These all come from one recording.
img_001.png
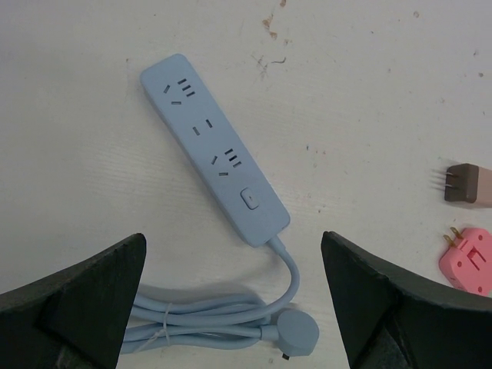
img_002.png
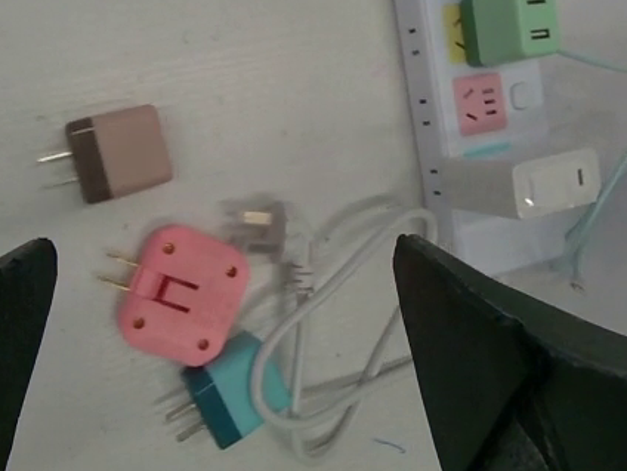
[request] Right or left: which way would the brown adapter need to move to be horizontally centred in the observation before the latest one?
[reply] left
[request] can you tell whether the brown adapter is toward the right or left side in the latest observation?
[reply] left
